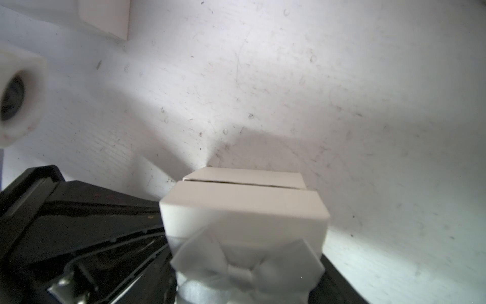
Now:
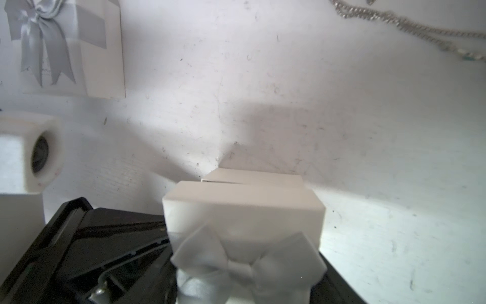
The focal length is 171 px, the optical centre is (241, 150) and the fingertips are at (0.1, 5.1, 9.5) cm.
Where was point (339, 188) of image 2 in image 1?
[365, 190]
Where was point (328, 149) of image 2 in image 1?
[363, 141]
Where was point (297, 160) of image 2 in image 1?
[321, 149]
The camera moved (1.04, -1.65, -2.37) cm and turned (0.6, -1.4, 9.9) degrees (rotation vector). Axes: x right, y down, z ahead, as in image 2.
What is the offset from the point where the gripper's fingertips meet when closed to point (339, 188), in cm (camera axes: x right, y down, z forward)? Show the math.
In image 1: (365, 190)
Lens distortion: small
With the camera's turn undone = (365, 190) rotated by (-0.6, 1.4, -9.9) degrees = (377, 170)
Disparity in x = 377 - 339 = 38 px
Pixels from centre = 377 - 241 = 136 px
Depth = (focal length * move right - pixels from centre * move ahead) / disparity = (171 * 1.04 - 136 * (-2.37)) / 38 = (177.84 - (-322.32)) / 38 = 500.16 / 38 = 13.2 cm
Right of the camera = (x - centre x) * depth / focal length = (339 - 241) * 13.2 / 171 = 7.6 cm
Down from the camera = (y - centre y) * depth / focal length = (188 - 150) * 13.2 / 171 = 2.9 cm
Offset = (right, down, depth) - fingertips = (7.6, 2.9, 13.2) - (0.1, 5.1, 9.5) = (7.5, -2.2, 3.7) cm
Would the fingertips close on that exact spot? no
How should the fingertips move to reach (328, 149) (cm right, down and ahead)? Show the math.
In image 1: (363, 141)
Lens distortion: small
With the camera's turn undone = (363, 141) rotated by (-0.6, 1.4, -9.9) degrees = (366, 121)
Disparity in x = 366 - 328 = 38 px
Pixels from centre = 366 - 241 = 125 px
Depth = (focal length * move right - pixels from centre * move ahead) / disparity = (171 * 1.04 - 125 * (-2.37)) / 38 = (177.84 - (-296.25)) / 38 = 474.09 / 38 = 12.5 cm
Right of the camera = (x - centre x) * depth / focal length = (328 - 241) * 12.5 / 171 = 6.4 cm
Down from the camera = (y - centre y) * depth / focal length = (149 - 150) * 12.5 / 171 = -0.1 cm
Offset = (right, down, depth) - fingertips = (6.4, -0.1, 12.5) - (0.1, 5.1, 9.5) = (6.3, -5.2, 3.0) cm
Would the fingertips close on that exact spot? no
